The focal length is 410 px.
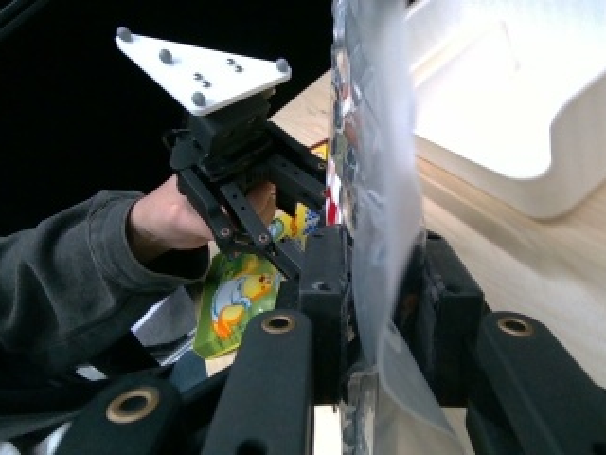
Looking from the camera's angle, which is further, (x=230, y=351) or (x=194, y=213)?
(x=230, y=351)

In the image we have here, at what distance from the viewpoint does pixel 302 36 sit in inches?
45.20

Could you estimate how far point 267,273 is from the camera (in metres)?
0.359

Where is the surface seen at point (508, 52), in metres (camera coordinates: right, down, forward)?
(0.186, -0.159, 0.358)

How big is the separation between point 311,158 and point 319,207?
0.111 ft

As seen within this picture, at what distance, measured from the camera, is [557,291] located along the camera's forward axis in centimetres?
22.9

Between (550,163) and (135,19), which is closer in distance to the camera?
(550,163)

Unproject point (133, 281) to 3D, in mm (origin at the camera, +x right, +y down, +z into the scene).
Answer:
(-149, 48, 374)

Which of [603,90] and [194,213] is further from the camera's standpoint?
[194,213]

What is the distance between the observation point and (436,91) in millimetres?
360

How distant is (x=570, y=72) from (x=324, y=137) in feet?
0.916

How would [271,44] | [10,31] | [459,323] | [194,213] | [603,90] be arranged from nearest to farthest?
1. [459,323]
2. [603,90]
3. [194,213]
4. [10,31]
5. [271,44]

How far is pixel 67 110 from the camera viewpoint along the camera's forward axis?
108.2cm

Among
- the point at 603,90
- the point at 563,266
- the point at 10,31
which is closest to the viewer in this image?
the point at 603,90

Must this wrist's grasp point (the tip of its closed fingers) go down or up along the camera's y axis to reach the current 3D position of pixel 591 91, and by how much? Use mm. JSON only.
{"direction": "up", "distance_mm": 76}

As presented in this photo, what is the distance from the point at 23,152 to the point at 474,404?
1301mm

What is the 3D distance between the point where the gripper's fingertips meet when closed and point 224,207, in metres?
0.169

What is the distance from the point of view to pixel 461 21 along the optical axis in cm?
38.2

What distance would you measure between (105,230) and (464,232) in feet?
0.976

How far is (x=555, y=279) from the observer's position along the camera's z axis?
0.234 m

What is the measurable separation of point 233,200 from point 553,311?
0.198 m

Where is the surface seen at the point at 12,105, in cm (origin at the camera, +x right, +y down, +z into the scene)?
(-70.2, -29.7, 104.1)

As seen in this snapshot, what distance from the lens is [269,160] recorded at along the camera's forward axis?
27.6cm

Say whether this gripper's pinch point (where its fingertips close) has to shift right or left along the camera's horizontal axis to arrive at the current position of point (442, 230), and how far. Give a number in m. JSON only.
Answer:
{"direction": "right", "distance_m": 0.091}

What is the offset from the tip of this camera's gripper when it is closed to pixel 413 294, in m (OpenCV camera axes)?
(0.006, 0.007, -0.028)

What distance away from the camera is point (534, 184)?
0.763ft
